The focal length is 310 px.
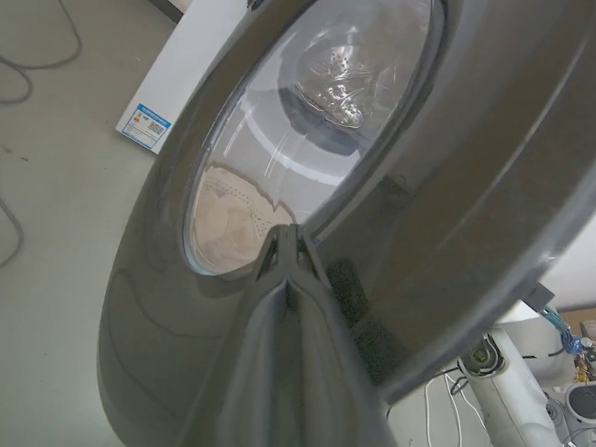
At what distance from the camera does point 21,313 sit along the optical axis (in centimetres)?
44.9

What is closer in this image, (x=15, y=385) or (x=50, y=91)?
(x=15, y=385)

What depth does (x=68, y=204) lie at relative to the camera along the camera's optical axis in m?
0.541

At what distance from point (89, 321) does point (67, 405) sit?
12.7cm

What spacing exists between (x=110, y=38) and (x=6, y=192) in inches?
17.85

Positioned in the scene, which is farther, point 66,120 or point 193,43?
point 66,120

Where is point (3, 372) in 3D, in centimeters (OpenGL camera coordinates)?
(-42.4, -21.6, -41.3)

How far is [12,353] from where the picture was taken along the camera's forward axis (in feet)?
1.404

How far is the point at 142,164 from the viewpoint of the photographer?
2.188 ft

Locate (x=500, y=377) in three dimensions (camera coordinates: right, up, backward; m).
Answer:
(0.281, -0.214, -0.419)

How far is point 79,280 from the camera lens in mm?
518

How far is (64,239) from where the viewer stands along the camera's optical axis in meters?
0.521

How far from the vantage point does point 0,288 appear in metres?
0.440

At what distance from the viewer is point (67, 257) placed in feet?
1.693

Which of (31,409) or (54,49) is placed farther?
(54,49)

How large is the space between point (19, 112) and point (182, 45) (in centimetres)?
33.8

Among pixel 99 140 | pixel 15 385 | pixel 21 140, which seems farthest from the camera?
pixel 99 140

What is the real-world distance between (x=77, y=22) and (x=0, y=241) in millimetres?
525

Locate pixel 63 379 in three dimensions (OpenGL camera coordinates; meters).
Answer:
(-0.370, -0.245, -0.462)

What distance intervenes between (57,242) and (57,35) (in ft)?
1.502

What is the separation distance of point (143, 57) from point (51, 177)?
41.0cm

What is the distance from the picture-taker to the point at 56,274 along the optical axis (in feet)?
1.630

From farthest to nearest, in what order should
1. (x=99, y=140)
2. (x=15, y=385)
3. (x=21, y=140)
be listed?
(x=99, y=140) → (x=21, y=140) → (x=15, y=385)
